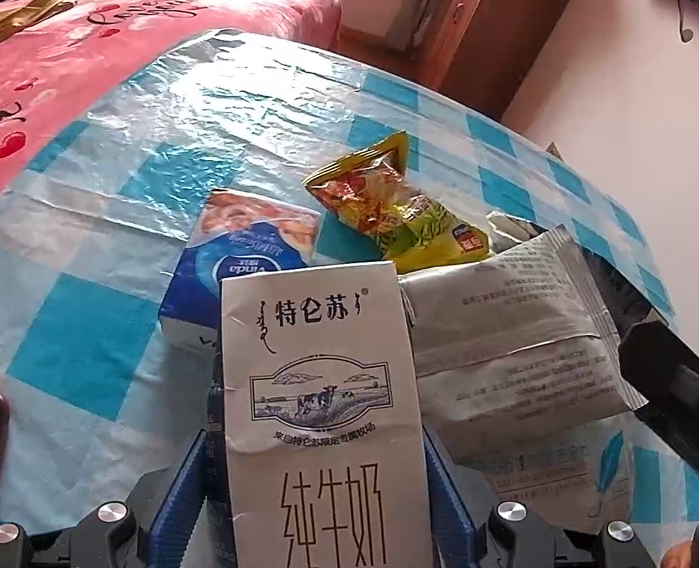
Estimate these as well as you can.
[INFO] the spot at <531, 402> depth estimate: 133mm
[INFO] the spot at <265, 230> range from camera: 162mm
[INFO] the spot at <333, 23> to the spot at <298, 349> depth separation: 1192mm
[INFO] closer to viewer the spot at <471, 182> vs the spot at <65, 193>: The spot at <65, 193>
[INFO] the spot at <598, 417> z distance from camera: 132mm
